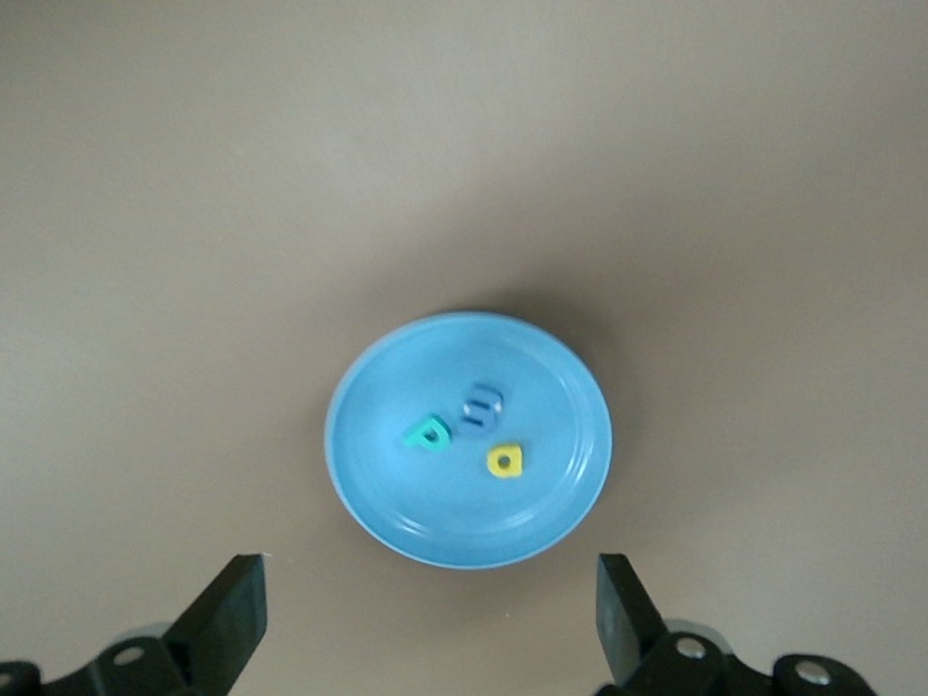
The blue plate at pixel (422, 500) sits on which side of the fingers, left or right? Left
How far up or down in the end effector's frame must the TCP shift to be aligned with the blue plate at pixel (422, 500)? 6.9 centimeters down
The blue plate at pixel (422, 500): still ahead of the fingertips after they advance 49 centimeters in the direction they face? No
